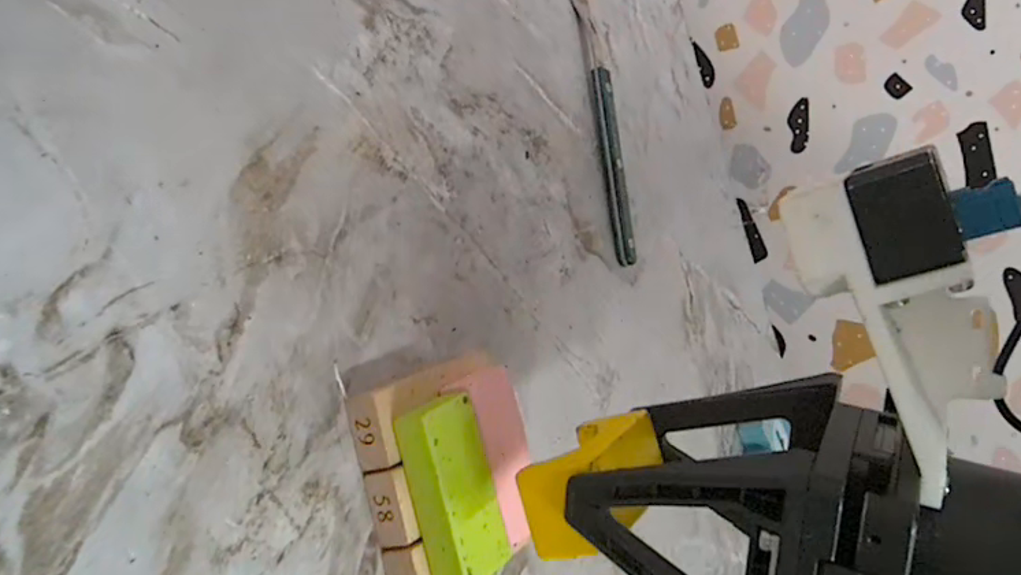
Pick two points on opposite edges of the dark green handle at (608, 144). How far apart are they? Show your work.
Actual span: about 11.7 cm
Opposite edges: (598, 67), (626, 266)
Span in pixels = sqrt((626 - 598)^2 + (266 - 67)^2) = 201 px
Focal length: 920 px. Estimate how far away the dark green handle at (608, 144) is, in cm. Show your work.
Distance = focal length * actual span / span in pixels = 920 * 11.7 / 201 = 53.6 cm
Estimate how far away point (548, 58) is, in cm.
53.1
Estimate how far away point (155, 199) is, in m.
0.289
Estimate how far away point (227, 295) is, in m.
0.302
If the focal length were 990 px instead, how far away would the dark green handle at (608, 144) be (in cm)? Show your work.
Distance = focal length * actual span / span in pixels = 990 * 11.7 / 201 = 57.6 cm
